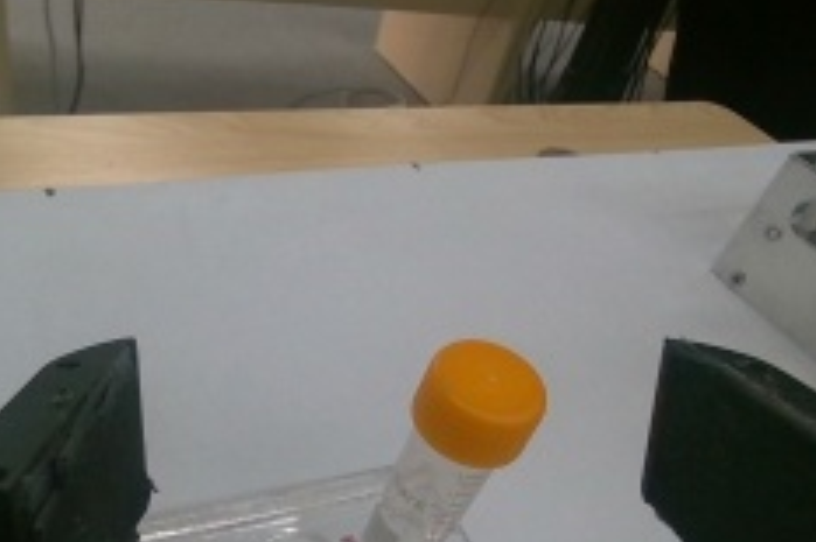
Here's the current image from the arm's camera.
Question: Quick check: width of the orange cap located at (481, 393)? Reply in plain English.
Answer: 0.8 inches

